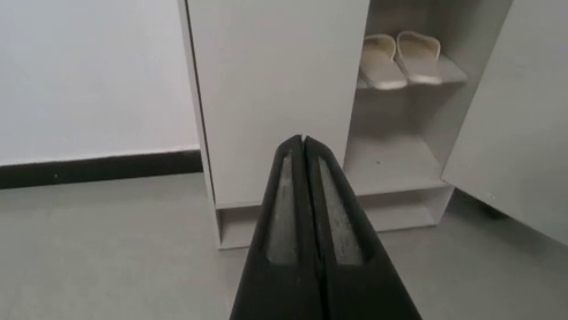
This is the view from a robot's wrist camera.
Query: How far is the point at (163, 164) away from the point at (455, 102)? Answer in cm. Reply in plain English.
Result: Somewhere around 62.5 cm.
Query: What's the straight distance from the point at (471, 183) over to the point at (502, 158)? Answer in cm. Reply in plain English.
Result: I get 7.8 cm.
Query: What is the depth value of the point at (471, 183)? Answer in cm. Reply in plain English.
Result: Estimated at 68.5 cm.
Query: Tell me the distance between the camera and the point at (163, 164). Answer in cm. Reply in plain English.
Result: The point at (163, 164) sits about 87.2 cm away.
